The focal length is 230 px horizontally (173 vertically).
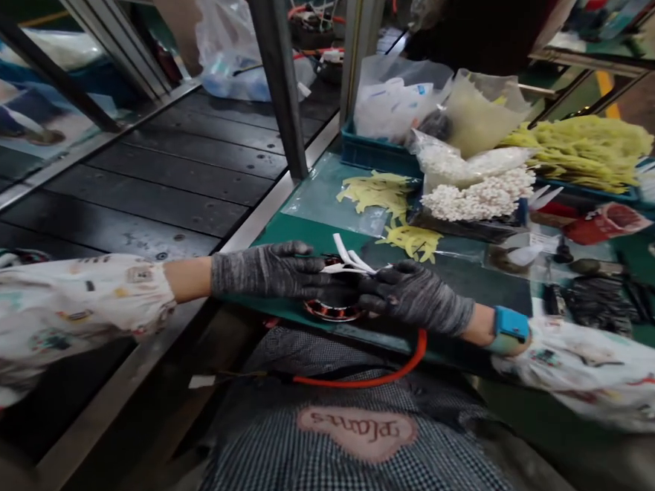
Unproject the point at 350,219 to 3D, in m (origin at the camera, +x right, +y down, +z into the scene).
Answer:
(0.046, -0.067, 0.453)

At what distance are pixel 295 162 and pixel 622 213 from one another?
63.1 centimetres

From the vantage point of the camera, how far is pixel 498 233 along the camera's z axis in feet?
1.372

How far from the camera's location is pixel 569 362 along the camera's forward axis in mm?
195

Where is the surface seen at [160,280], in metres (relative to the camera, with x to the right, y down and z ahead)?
(-0.158, 0.045, 0.231)

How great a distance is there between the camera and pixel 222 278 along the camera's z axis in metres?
0.255

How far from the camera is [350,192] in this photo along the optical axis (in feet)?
1.609

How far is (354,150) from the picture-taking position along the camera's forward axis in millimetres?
495

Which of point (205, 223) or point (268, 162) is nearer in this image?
point (205, 223)

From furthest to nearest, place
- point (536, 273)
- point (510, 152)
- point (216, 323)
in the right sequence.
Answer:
point (216, 323), point (536, 273), point (510, 152)

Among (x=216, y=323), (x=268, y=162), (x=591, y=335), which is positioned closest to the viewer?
(x=591, y=335)

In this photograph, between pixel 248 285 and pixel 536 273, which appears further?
pixel 536 273

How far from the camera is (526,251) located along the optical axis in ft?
1.254

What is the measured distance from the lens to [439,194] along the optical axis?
0.336 meters

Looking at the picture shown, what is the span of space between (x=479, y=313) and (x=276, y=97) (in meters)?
0.450

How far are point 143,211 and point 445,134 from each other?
23.49 inches

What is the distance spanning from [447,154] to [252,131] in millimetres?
488

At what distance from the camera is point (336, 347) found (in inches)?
16.99

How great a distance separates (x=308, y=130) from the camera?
605 millimetres

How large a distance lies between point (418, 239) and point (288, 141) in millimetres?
324

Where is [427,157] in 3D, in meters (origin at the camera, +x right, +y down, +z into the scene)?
(0.149, -0.172, 0.339)

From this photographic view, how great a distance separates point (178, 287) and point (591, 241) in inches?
27.28
